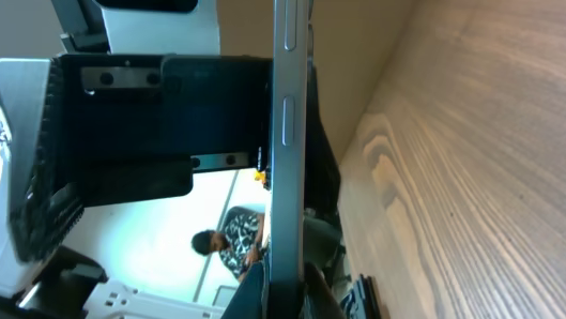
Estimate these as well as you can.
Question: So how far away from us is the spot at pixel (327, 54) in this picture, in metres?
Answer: It's roughly 0.746 metres from the lens.

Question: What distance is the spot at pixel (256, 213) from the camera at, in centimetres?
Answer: Close to 274.7 centimetres.

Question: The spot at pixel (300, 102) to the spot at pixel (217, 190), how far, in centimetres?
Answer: roughly 298.9 centimetres

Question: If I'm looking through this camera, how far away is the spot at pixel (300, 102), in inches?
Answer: 2.8 inches.

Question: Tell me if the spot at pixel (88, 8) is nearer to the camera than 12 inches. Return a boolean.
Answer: True

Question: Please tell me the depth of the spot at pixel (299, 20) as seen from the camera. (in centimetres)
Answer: 6.9 centimetres, roughly.

